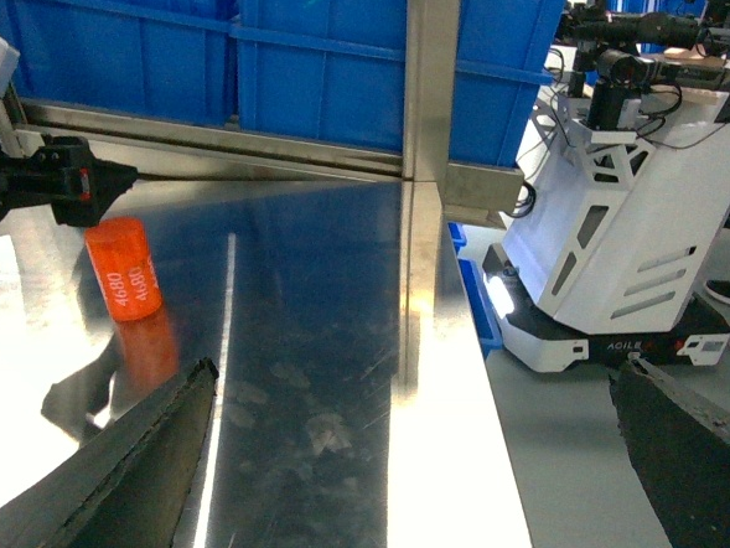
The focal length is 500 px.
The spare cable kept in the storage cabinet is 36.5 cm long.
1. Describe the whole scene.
A dark, glossy surface with bright reflections fills the middle of the view, with blue panels or bins behind a metal rail at the back. On the left, a black robot gripper is at an orange cylinder marked 4680, and on the right is a white machine on a dark base with robot arm parts on top. Two dark gripper fingers show at the lower edges of the photo.
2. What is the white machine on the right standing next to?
It is standing next to the dark, shiny table surface.
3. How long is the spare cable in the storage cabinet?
36.5 cm
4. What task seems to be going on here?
A robot gripper seems to be picking up or placing an orange cylinder on the dark surface.
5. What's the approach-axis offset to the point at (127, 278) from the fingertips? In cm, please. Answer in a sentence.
The point at (127, 278) lies ahead of the gripper tips, along the gripper axis, by 28.3 cm.
